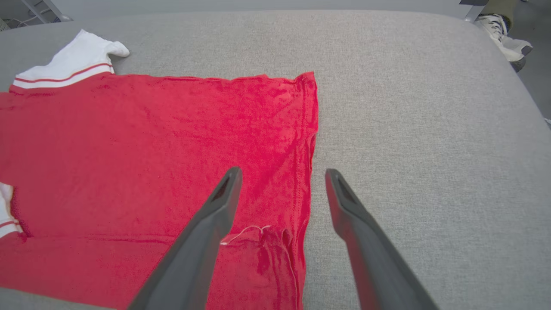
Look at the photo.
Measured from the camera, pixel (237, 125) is 24 centimeters away.
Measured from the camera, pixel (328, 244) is 19 centimeters away.
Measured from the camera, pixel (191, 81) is 27 centimeters away.
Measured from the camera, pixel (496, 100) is 25 centimeters away.
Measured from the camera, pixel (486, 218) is 19 centimeters away.
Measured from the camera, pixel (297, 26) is 33 centimeters away.
